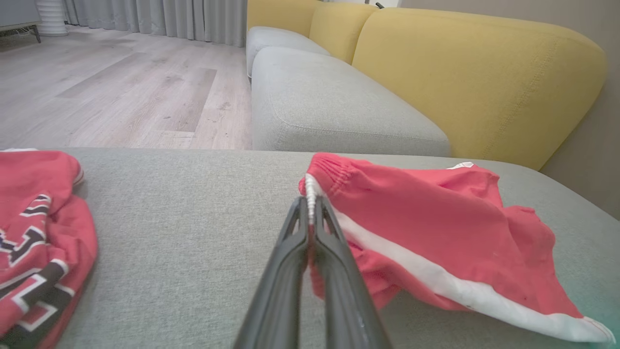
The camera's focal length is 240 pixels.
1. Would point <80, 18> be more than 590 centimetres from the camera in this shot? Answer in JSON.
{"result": false}
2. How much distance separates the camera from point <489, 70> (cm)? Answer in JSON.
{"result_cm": 65.9}
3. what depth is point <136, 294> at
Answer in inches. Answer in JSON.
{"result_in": 6.4}
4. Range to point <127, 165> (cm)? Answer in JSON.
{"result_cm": 27.7}
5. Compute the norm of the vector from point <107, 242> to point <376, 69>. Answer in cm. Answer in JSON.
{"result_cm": 132.4}
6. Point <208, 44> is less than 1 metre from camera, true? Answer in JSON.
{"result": false}
